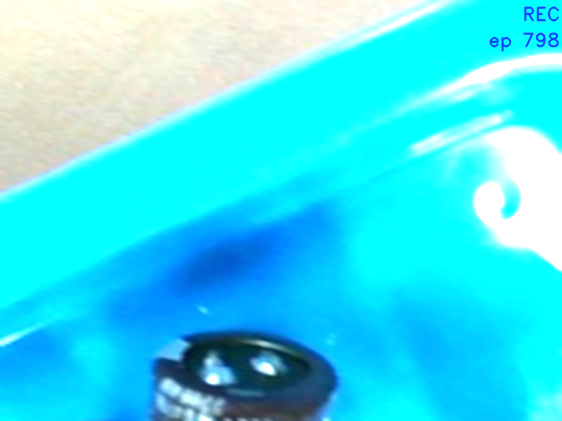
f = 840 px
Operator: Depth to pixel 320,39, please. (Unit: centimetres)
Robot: The distance from the camera to pixel 320,39 comes out to 14.2 cm.
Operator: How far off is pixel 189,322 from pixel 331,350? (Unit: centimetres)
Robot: Measured point to point, pixel 331,350 and pixel 189,322 are 2.5 cm apart.
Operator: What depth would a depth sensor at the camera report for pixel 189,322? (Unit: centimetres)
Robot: The camera is separated from pixel 189,322 by 14.9 cm.
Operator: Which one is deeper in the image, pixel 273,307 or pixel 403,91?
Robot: Measured from the camera, the farther of pixel 403,91 and pixel 273,307 is pixel 273,307.
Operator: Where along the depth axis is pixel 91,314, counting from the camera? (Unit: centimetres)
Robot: From the lens, pixel 91,314 is about 14.9 cm away.
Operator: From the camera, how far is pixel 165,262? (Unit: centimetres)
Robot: From the viewpoint of this photo, pixel 165,262 is 14.6 cm away.
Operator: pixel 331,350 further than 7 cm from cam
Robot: yes
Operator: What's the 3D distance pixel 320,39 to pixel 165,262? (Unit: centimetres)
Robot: Between pixel 320,39 and pixel 165,262, the distance is 4.6 cm.
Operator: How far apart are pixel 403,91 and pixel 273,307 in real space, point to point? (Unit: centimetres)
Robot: Straight-line distance, pixel 403,91 to pixel 273,307: 5.3 cm.
